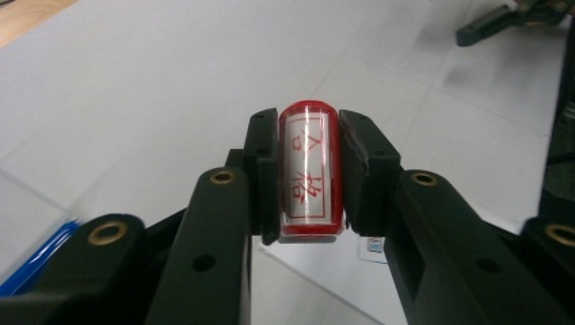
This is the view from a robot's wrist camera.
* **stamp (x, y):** (309,168)
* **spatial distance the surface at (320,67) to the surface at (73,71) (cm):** 24.1
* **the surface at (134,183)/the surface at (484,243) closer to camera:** surface at (484,243)
